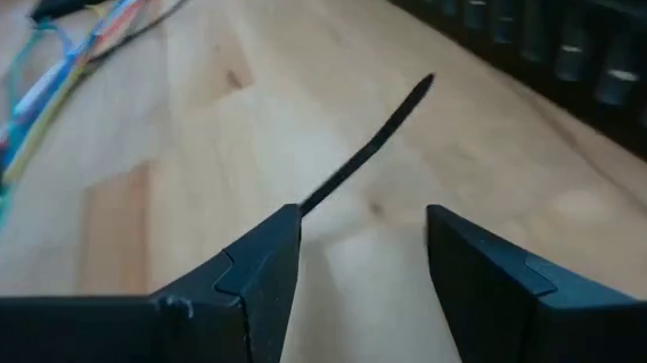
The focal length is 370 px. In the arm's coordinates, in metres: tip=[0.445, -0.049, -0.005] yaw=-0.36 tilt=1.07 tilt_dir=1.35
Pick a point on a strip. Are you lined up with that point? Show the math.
Strip: at (342, 175)
Spot straight below the gripper: (372, 238)
Gap right in the picture ≈ -0.010 m
Gap up in the picture ≈ 0.025 m
Picture right, in the arm's axes = (cos(yaw), sin(yaw)) = (cos(-0.36), sin(-0.36)) = (0.936, -0.352)
Picture up, in the arm's axes = (-sin(yaw), cos(yaw)) = (0.352, 0.936)
Move = gap right × picture right + gap up × picture up = -0.010 × (0.936, -0.352) + 0.025 × (0.352, 0.936) = (-0.001, 0.027) m
Goal = tip + move = (0.445, -0.049) + (-0.001, 0.027) = (0.444, -0.022) m
Length of the move = √((-0.001)² + 0.027²) = 0.027 m
Lined up (within 0.02 m)? 0.027 ≥ 0.02, so no
